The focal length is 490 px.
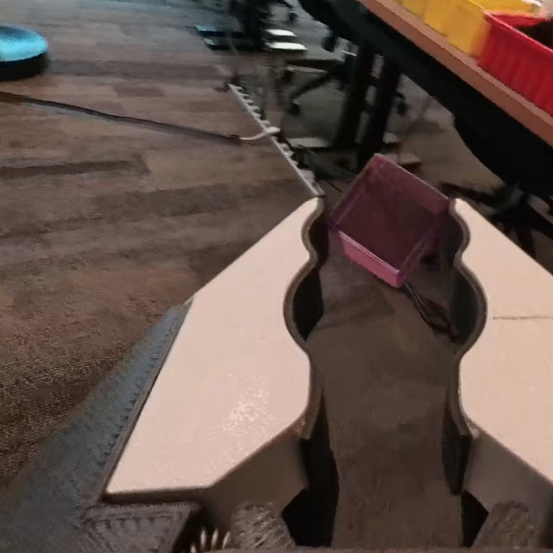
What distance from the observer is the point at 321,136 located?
2.214 m

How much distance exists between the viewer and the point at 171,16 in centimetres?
294.8

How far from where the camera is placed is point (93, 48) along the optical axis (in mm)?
2490

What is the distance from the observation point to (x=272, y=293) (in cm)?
10.0

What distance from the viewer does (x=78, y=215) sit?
164.8cm

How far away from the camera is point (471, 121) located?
3.416 ft

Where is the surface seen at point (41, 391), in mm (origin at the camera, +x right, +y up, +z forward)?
(-480, -241, 1233)

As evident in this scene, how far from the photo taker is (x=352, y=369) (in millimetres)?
1327

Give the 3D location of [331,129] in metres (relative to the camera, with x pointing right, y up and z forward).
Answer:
(0.279, 0.692, 2.266)

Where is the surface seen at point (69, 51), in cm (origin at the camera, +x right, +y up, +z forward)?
(-88.1, 102.7, 243.2)

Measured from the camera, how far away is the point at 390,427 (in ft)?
3.978

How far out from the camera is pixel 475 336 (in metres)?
0.087

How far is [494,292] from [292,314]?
0.040 meters
